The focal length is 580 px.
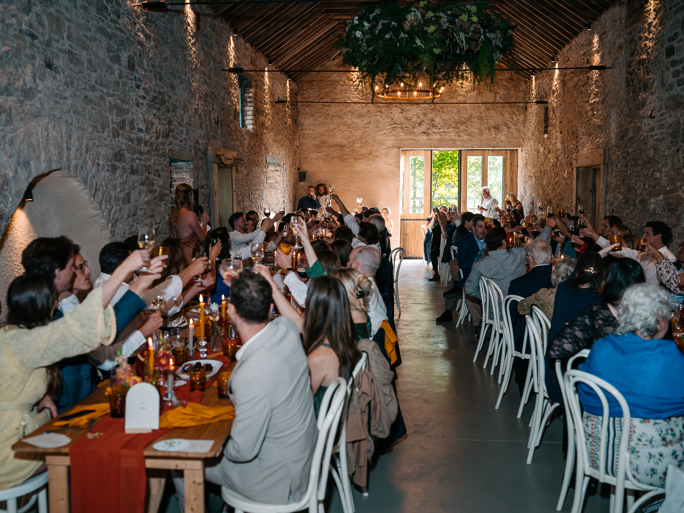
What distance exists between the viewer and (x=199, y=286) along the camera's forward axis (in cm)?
405

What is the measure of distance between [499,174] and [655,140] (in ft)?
26.9

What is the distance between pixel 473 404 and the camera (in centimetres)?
472

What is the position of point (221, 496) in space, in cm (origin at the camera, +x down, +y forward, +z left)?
(115, 274, 57)

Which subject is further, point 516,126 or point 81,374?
point 516,126

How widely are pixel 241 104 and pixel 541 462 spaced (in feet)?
30.3

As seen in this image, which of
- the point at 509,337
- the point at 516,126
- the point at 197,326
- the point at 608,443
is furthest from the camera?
the point at 516,126

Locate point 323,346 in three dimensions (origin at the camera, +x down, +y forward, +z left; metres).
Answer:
(0.42, 2.67, 0.08)

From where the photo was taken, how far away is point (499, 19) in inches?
229

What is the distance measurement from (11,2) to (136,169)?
2.47m

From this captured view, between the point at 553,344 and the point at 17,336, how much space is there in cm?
254

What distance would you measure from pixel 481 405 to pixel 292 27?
929 cm

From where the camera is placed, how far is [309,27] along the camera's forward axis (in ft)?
39.6

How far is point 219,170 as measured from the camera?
944cm

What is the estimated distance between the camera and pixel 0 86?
3.89 m

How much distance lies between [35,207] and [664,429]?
5.11 m

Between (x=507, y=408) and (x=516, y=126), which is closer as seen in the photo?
(x=507, y=408)

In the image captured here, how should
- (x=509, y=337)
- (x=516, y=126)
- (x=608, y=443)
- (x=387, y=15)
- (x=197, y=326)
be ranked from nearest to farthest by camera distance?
(x=608, y=443) < (x=197, y=326) < (x=509, y=337) < (x=387, y=15) < (x=516, y=126)

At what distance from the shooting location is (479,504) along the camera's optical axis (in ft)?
10.3

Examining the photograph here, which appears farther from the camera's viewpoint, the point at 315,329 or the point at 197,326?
the point at 197,326

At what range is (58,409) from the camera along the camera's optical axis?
2.77m

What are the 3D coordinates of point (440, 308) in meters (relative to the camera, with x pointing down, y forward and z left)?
(0.78, 8.65, -1.47)

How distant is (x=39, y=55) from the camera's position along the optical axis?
4390 millimetres
